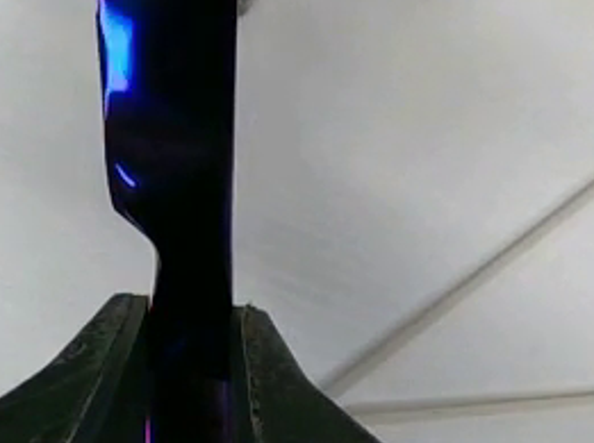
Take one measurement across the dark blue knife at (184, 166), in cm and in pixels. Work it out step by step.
Actual size ≈ 1.7 cm
Edges: (108, 166), (231, 166)
Size in pixels = 231 − 108 = 123 px
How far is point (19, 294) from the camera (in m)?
0.257
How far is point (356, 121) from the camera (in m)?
0.259
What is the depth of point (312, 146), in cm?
26.0
